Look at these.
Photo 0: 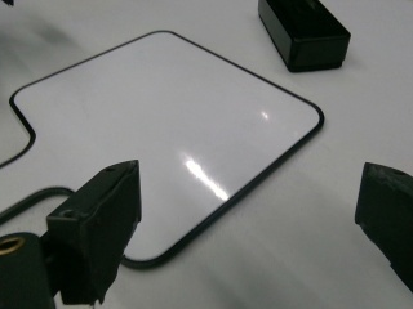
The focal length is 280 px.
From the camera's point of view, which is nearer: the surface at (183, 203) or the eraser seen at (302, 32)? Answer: the surface at (183, 203)
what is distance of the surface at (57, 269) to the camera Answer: 6.6 cm
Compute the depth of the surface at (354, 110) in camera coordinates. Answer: 19.9 cm
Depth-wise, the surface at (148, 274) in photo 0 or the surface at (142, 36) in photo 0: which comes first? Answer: the surface at (148, 274) in photo 0
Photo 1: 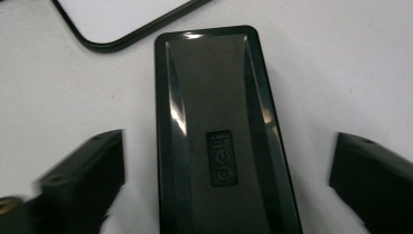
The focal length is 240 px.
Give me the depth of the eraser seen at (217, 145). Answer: 9.5 cm
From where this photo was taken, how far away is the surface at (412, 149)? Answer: 12.6 cm
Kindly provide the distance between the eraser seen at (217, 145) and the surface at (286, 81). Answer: 6.4 cm
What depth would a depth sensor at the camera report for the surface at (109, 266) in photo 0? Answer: 7.4 cm
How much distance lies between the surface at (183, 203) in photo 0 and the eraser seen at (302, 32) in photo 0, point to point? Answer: 16.9 cm
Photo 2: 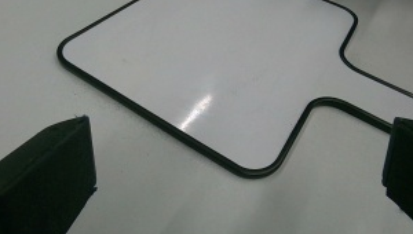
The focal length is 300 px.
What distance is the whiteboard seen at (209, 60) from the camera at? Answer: 20.6 cm
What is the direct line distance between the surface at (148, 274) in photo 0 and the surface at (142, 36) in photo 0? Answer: 24.4 cm
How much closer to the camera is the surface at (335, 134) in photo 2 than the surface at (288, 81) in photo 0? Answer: 4.8 cm
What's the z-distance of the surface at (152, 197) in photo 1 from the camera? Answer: 11.2 cm
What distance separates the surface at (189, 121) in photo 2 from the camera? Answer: 17.2 cm
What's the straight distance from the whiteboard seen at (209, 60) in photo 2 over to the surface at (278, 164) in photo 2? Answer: 8.8 cm
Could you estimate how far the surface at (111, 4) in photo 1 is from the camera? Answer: 15.3 cm
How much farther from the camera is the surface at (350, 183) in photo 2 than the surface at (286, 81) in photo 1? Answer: 2.4 cm
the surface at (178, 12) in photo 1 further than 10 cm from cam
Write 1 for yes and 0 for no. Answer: 1
